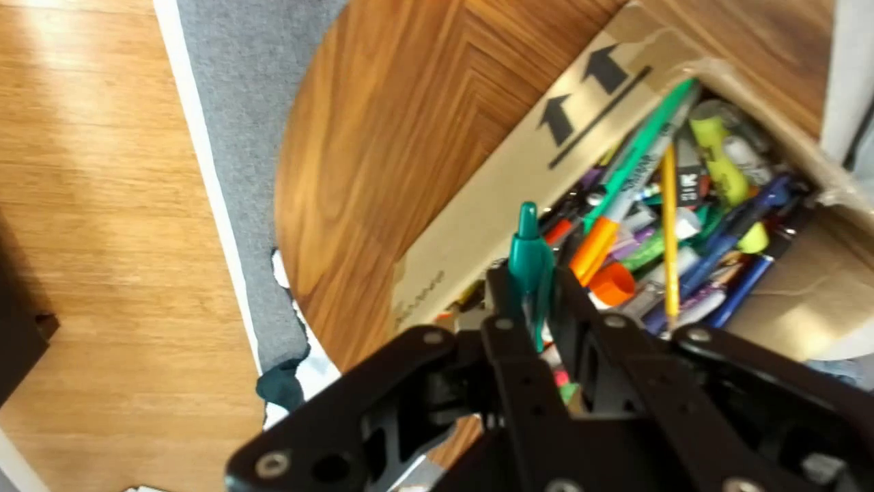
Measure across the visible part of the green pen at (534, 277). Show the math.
Physical size ≈ 1.4 cm
Edge pixels: (511, 277), (554, 277)
Apparent size = 554 − 511 = 43 px
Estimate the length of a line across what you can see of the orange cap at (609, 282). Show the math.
Physical size ≈ 2.8 cm
Edge pixels: (599, 268), (623, 302)
Apparent size = √((623 − 599)² + (302 − 268)²) = 42 px
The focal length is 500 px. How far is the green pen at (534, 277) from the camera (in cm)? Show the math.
Distance = focal length × physical size / apparent size = 500 × 1.4 / 43 = 16.3 cm
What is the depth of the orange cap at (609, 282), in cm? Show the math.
Distance = focal length × physical size / apparent size = 500 × 2.8 / 42 = 33.3 cm
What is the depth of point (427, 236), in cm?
35.4
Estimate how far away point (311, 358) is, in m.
1.14
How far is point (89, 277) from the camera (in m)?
1.59
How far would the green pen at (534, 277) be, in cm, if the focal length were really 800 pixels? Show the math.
Distance = focal length × physical size / apparent size = 800 × 1.4 / 43 = 26.0 cm
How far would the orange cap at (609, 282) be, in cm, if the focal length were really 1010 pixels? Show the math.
Distance = focal length × physical size / apparent size = 1010 × 2.8 / 42 = 67.3 cm
